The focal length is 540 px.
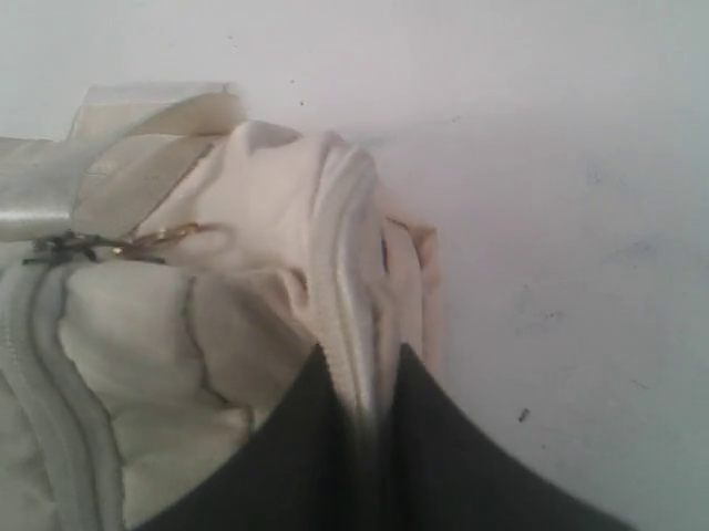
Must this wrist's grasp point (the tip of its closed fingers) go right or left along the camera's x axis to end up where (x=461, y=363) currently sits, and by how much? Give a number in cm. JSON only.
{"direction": "right", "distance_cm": 5.4}

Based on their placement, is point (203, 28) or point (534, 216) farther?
point (203, 28)

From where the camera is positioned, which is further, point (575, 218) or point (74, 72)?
point (74, 72)

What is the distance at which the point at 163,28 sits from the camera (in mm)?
447

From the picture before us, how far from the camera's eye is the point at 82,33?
465mm

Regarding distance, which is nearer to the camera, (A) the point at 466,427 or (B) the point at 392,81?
(A) the point at 466,427

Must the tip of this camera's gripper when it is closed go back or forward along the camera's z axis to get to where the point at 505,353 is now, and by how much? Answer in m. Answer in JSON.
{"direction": "forward", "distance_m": 0.160}

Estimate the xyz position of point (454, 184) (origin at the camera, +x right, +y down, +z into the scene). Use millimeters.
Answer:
(61, -35, 330)

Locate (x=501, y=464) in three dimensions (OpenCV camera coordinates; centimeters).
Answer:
(2.0, 2.9, 7.3)

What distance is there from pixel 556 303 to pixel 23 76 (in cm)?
44.7

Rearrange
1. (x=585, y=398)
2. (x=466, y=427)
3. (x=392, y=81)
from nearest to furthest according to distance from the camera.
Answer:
(x=466, y=427)
(x=585, y=398)
(x=392, y=81)

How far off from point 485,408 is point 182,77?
0.320 meters

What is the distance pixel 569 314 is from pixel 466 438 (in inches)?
8.80

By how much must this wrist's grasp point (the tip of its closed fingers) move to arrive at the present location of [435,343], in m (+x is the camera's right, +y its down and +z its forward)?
(0.042, 0.020, 0.166)

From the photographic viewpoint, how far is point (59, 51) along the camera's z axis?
460mm

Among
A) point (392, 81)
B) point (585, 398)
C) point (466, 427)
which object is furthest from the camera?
point (392, 81)

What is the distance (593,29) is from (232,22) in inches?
10.43

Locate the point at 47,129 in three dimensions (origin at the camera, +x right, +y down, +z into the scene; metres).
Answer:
(-0.234, -0.085, 0.421)

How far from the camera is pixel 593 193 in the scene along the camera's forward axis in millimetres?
309

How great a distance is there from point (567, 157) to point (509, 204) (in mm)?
45

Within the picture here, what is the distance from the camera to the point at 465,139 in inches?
13.45

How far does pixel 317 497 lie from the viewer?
0.072 meters

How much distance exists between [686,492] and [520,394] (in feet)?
0.257

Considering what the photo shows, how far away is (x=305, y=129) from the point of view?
372mm

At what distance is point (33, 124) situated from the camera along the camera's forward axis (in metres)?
0.426

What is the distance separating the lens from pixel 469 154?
33.7 cm

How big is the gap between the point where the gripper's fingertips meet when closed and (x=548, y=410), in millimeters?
178
